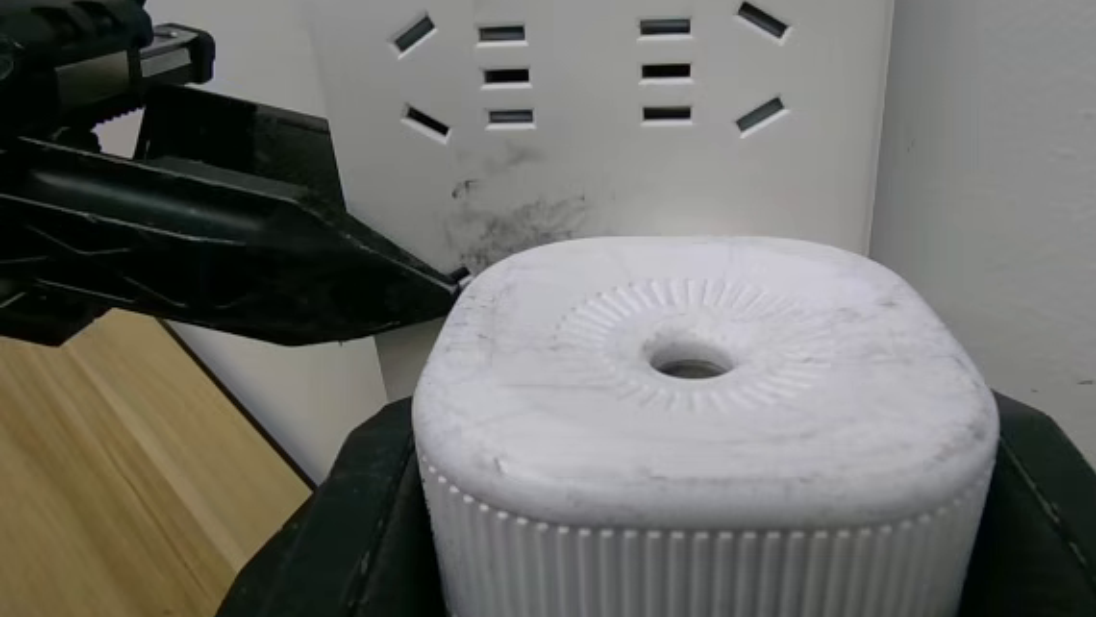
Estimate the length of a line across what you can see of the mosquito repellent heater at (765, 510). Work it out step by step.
True span ≈ 5.0 cm
Edges: (429, 510), (981, 510)
Span in the image = 981 - 429 = 552 px
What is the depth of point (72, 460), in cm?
40.8
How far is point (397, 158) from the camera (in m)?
0.117
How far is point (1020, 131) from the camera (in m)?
0.115
